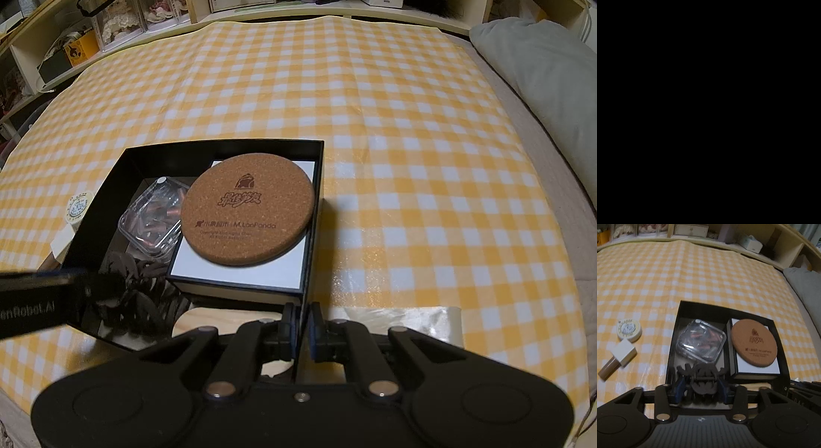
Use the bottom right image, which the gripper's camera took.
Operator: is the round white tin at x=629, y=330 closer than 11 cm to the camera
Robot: no
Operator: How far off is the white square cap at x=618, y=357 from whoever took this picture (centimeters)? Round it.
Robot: From the viewpoint of this photo, the white square cap at x=618, y=357 is 18 cm away.
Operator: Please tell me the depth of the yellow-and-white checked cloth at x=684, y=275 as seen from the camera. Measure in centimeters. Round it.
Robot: The yellow-and-white checked cloth at x=684, y=275 is at a depth of 36 cm.
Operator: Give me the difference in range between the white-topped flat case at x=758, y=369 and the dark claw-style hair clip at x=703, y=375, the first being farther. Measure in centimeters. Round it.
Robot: Measured from the camera, the white-topped flat case at x=758, y=369 sits behind the dark claw-style hair clip at x=703, y=375 by 5 cm.
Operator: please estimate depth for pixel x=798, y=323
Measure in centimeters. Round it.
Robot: The camera sees pixel x=798, y=323 at a depth of 40 cm.
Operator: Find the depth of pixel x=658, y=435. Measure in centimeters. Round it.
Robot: Seen from the camera, pixel x=658, y=435 lies at a depth of 4 cm.
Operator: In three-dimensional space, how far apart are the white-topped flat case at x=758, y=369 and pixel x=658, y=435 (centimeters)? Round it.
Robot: From the white-topped flat case at x=758, y=369 to pixel x=658, y=435 it is 19 cm.
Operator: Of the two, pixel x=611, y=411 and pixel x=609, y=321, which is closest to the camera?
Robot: Between pixel x=611, y=411 and pixel x=609, y=321, the lens is nearest to pixel x=611, y=411.
